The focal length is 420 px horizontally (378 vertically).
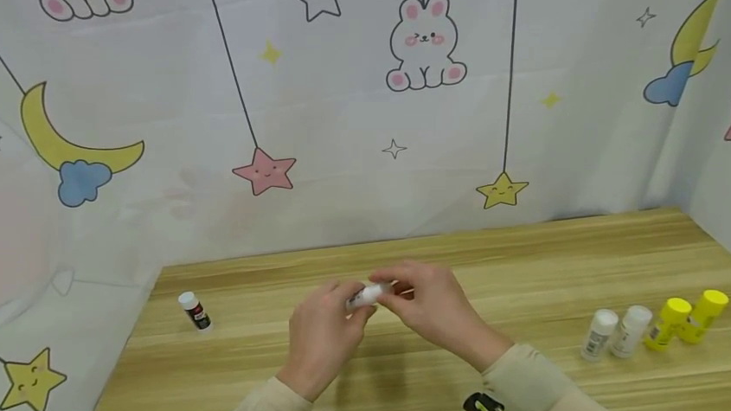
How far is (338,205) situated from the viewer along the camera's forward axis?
77.9 centimetres

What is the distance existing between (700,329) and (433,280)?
1.256ft

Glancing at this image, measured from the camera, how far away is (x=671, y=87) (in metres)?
0.669

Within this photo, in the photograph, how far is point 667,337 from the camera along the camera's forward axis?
54.8cm

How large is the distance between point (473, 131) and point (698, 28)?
1.109ft

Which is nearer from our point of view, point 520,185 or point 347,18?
point 347,18

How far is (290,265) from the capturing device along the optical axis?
798 mm

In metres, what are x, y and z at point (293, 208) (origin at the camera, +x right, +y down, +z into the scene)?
(-0.132, 0.007, 0.775)

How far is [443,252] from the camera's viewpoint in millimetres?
768

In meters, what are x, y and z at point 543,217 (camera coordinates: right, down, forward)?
(0.337, 0.027, 0.811)

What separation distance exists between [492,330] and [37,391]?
55.5cm

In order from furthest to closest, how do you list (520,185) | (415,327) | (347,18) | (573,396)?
(520,185) → (347,18) → (415,327) → (573,396)

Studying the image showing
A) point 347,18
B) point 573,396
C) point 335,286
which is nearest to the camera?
point 573,396

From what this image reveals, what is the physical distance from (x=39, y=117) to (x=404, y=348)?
0.636m

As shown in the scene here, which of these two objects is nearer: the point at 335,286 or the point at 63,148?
the point at 335,286

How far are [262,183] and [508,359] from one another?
19.22 inches

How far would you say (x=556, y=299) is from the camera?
0.649 m

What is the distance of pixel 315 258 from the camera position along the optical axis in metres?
0.809

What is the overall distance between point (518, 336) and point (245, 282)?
48.0cm

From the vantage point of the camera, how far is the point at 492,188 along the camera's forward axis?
754 mm

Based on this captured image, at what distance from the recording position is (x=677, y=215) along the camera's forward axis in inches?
31.20

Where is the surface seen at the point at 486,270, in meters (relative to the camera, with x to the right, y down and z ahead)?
(0.204, 0.123, 0.715)

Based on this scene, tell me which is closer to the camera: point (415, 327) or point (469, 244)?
point (415, 327)
